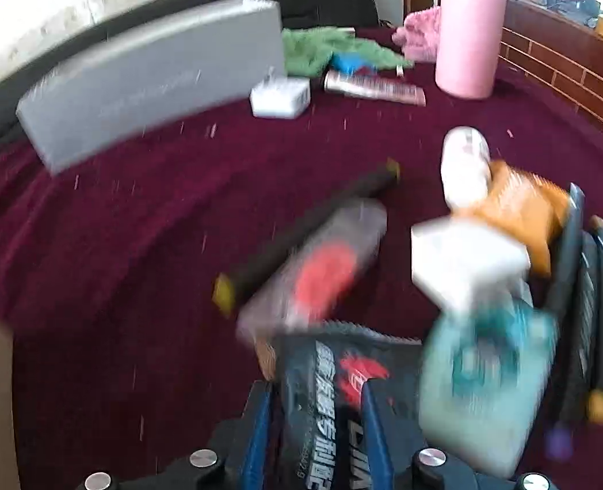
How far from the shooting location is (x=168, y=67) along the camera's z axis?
29.7 centimetres

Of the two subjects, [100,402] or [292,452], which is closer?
[292,452]

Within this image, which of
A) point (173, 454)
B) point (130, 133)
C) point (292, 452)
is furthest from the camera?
point (130, 133)

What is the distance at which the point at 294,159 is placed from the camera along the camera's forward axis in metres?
0.264

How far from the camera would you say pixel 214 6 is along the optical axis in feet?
1.312

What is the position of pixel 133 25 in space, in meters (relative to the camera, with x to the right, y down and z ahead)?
(-0.613, -0.839, 1.012)

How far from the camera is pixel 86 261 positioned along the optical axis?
0.218m

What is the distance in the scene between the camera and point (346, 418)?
101mm

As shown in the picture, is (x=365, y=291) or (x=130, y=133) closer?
(x=365, y=291)

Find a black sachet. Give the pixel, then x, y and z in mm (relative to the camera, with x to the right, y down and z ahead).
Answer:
(330, 426), at (9, 56, 98)

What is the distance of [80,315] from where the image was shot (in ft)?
0.611

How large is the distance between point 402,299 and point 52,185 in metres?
0.352

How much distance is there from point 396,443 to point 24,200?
41.1 centimetres

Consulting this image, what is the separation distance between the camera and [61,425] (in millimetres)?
139

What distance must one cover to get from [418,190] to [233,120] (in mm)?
189

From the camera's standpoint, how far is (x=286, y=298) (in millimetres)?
167

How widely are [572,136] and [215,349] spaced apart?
381mm

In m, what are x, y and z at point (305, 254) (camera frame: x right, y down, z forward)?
(0.002, 0.005, 0.182)
